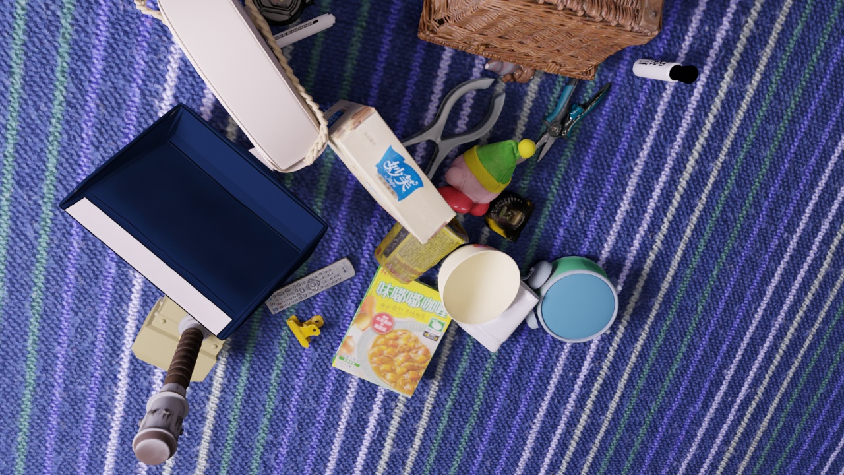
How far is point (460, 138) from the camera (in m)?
0.817
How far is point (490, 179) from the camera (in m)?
0.772
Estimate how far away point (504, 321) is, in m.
0.900
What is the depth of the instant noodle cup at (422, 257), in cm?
84.0
